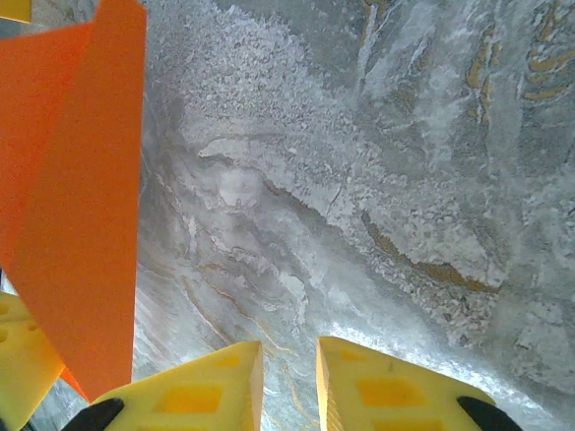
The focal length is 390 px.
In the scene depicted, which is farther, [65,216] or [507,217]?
[65,216]

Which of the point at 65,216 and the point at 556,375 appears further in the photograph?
the point at 65,216

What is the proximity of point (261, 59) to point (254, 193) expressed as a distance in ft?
0.155

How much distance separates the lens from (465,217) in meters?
0.095

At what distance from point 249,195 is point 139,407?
0.302 ft

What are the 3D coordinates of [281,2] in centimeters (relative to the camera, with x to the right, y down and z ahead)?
(-0.2, -6.9, 12.3)

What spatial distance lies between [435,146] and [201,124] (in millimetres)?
98

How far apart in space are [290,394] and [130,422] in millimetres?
97

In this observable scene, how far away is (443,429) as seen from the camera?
5.8 centimetres

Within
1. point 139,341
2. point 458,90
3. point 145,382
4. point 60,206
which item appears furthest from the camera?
point 139,341

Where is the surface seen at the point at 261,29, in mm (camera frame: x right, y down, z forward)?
(-9, -64, 130)

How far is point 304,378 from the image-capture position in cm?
13.9

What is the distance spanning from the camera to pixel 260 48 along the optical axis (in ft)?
0.432

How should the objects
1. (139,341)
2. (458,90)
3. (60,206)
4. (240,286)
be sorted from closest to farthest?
1. (458,90)
2. (60,206)
3. (240,286)
4. (139,341)

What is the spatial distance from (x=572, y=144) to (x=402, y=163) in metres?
0.037

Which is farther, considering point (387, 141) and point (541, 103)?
point (387, 141)

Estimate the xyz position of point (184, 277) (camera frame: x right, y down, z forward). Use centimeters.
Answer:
(-4.9, 2.9, 18.2)

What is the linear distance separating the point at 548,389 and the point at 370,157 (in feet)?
0.231

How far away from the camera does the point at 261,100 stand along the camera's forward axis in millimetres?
135

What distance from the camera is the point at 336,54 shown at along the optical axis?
4.42 inches

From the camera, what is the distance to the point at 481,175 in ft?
0.298

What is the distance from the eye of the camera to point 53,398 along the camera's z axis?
1.190 ft

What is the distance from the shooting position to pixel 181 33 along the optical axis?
159 millimetres
